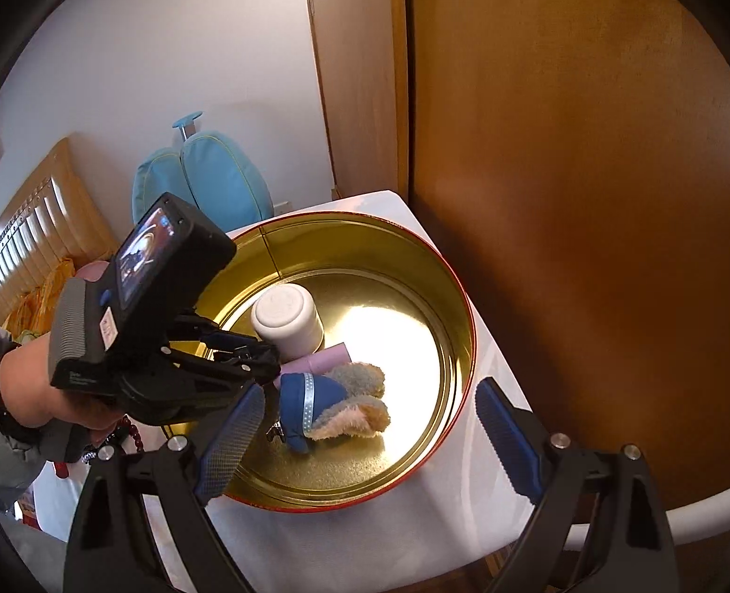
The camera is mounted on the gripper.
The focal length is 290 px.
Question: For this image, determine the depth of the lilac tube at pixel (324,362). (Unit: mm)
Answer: 243 mm.

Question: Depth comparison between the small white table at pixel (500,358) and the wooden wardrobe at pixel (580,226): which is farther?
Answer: The small white table.

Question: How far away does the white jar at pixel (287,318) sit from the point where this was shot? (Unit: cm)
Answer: 23.3 cm.

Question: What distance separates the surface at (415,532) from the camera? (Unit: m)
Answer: 0.167 m.

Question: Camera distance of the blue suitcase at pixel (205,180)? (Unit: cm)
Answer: 67.8 cm.

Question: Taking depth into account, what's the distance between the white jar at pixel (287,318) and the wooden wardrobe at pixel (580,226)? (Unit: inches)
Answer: 9.6 in.

